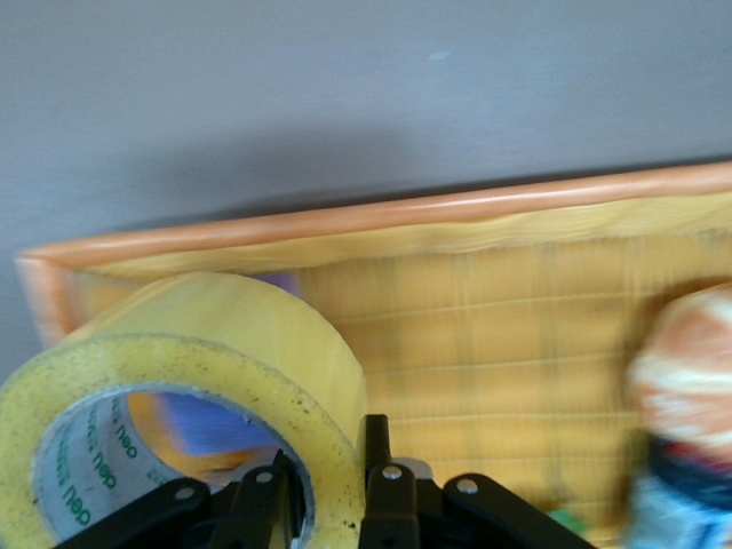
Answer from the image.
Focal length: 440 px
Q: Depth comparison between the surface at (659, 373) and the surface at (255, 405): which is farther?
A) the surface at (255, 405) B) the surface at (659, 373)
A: B
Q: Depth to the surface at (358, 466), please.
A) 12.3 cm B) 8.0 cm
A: A
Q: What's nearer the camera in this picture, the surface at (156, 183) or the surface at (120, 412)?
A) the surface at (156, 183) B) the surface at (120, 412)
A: B
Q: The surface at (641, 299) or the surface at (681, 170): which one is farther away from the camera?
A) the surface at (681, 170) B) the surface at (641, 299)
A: B
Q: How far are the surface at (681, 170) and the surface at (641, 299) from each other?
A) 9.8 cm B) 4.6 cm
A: A
